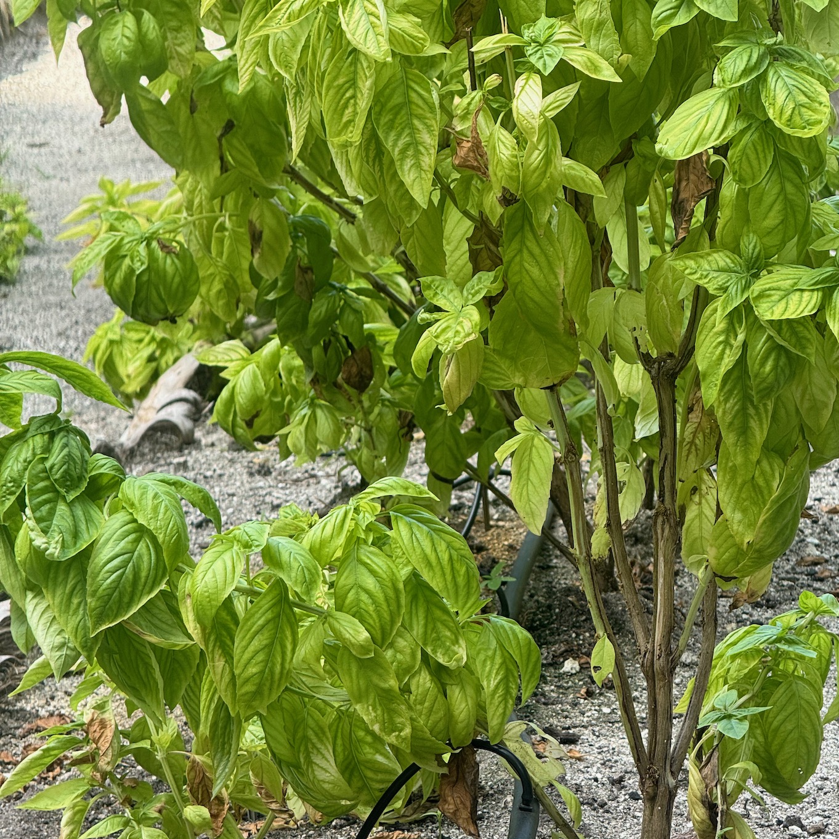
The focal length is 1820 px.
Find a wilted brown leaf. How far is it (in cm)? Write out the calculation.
Position in the image: (461, 790)
Edges: (461, 749), (463, 833)
Span in pixels = sqrt((463 - 461)^2 + (833 - 749)^2) = 84 px
Actual span ≈ 4.6 cm
Depth = focal length * actual span / span in pixels = 1820 * 4.6 / 84 = 99.7 cm
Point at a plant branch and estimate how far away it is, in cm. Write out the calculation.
Position in the image: (590, 579)
Edges: (549, 390), (642, 771)
Span in pixels = sqrt((642 - 549)^2 + (771 - 390)^2) = 392 px
Actual span ≈ 22.9 cm
Depth = focal length * actual span / span in pixels = 1820 * 22.9 / 392 = 106.3 cm
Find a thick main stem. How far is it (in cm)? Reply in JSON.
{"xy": [659, 686], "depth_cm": 108.0}
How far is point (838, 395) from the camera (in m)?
0.954
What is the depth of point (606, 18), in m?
0.893
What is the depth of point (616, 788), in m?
1.383
